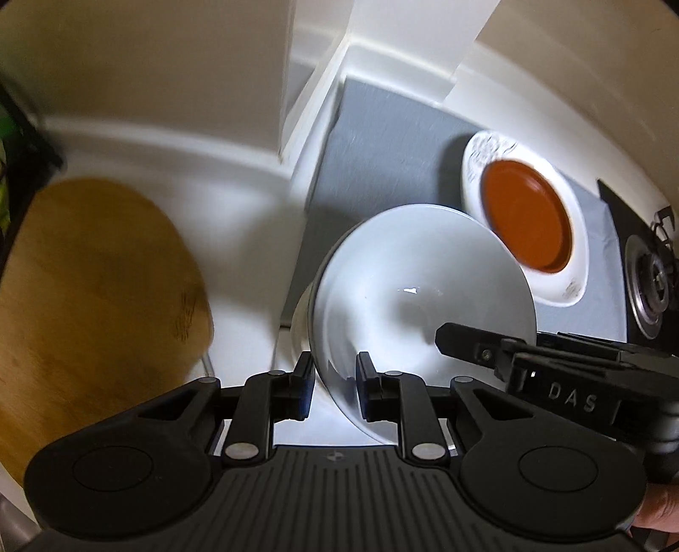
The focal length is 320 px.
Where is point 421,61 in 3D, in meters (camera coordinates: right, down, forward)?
(0.106, -0.285, 0.321)

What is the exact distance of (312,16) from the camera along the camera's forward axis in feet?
0.48

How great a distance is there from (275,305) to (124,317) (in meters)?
0.14

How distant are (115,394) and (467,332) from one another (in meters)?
0.27

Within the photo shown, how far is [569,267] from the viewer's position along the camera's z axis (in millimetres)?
328

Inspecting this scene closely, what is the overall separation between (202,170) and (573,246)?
0.44 metres

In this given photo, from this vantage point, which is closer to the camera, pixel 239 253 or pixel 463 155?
pixel 239 253

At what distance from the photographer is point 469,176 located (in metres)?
0.32

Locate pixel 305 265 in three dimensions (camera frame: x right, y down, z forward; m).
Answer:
(-0.028, -0.019, 0.280)

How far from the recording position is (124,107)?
0.20 meters

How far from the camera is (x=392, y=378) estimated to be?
104 mm

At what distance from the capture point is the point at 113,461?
1.92 inches

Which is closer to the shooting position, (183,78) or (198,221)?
(183,78)

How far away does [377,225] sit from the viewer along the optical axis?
147 mm

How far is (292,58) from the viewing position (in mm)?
153

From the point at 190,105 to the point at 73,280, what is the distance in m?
0.19

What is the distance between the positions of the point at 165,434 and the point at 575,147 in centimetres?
67.8

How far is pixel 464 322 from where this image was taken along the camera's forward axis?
178 mm

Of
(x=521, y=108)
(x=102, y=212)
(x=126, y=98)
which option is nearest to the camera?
(x=126, y=98)

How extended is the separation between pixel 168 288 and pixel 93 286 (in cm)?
7.9

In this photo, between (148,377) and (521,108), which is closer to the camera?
(148,377)

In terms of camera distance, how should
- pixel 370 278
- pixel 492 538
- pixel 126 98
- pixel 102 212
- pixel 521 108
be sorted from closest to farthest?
pixel 492 538, pixel 370 278, pixel 126 98, pixel 102 212, pixel 521 108

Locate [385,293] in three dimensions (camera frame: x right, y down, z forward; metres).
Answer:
(0.026, 0.003, 0.171)
